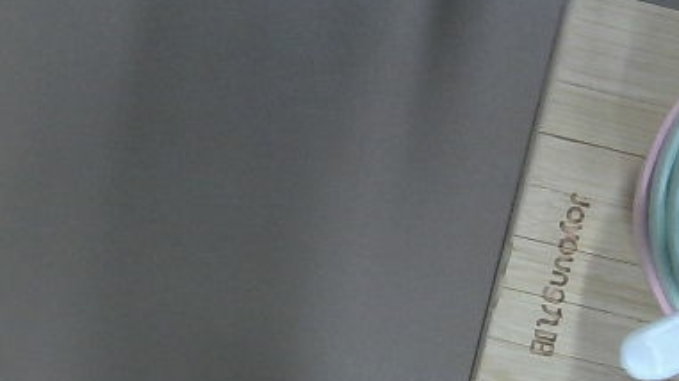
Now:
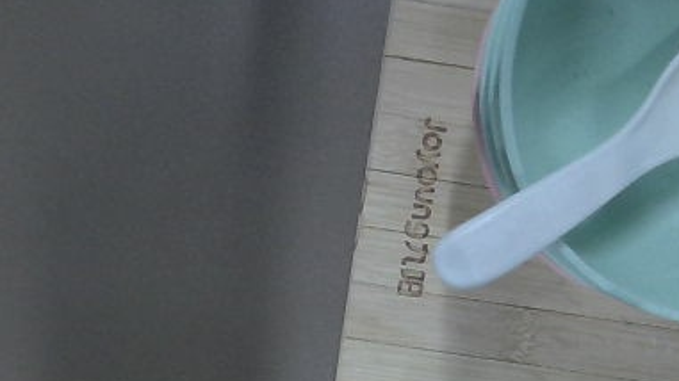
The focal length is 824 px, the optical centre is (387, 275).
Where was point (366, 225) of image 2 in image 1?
[506, 286]
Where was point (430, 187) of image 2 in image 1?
[569, 257]
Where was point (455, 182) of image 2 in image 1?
[593, 254]
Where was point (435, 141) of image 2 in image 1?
[578, 215]
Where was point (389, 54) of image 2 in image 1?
[542, 131]
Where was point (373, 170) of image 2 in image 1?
[518, 236]
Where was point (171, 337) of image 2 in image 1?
[314, 372]
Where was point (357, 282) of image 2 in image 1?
[492, 337]
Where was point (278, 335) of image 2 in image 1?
[412, 379]
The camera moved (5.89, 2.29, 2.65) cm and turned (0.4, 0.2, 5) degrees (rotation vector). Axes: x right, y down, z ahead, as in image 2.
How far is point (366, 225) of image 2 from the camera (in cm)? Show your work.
Match in image 1: (506, 286)
Lens distortion: small
With the camera's turn undone = (506, 286) rotated by (-0.4, -0.2, -5) degrees = (504, 281)
Parallax in x = 504 - 366 = 138 px
Pixels from centre = 504 - 387 = 117 px
Depth = (focal length · move right - pixels from centre · move ahead) / parallax = (824 · 5.89 - 117 · 2.65) / 138 = (4853.36 - 310.05) / 138 = 4543.31 / 138 = 32.9 cm
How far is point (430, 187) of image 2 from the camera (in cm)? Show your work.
Match in image 1: (569, 257)
Lens distortion: small
With the camera's turn undone = (569, 257) rotated by (-0.4, -0.2, -5) degrees = (564, 247)
Parallax in x = 564 - 430 = 134 px
Pixels from centre = 564 - 387 = 177 px
Depth = (focal length · move right - pixels from centre · move ahead) / parallax = (824 · 5.89 - 177 · 2.65) / 134 = (4853.36 - 469.05) / 134 = 4384.31 / 134 = 32.7 cm
